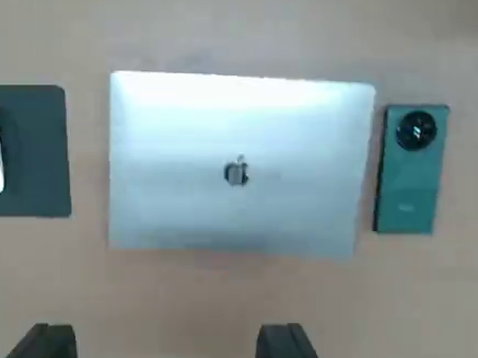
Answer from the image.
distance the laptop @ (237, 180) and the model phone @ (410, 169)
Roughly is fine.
21 centimetres.

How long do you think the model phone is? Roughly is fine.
16 centimetres.

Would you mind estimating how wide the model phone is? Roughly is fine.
7 centimetres.

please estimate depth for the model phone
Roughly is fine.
50 centimetres.

